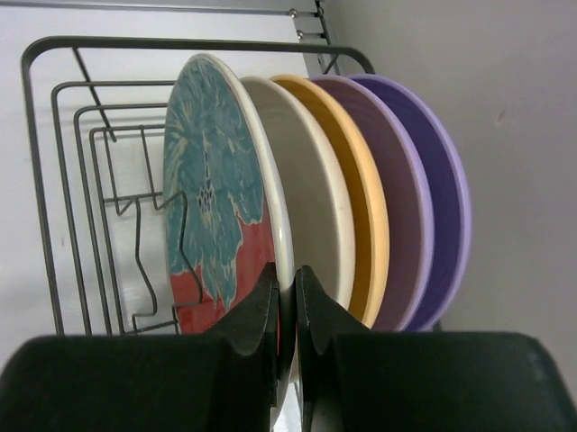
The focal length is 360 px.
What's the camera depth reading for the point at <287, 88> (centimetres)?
20
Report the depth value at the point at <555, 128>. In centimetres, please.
27
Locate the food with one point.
No food in view.
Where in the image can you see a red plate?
<212, 207>
